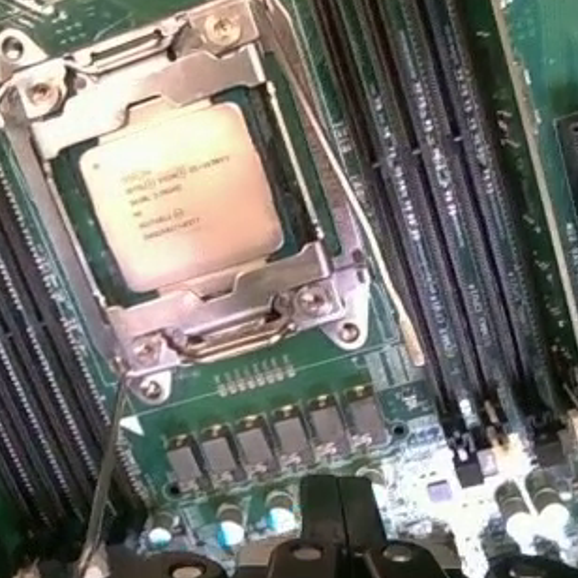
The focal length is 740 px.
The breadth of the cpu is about 4.3 centimeters.
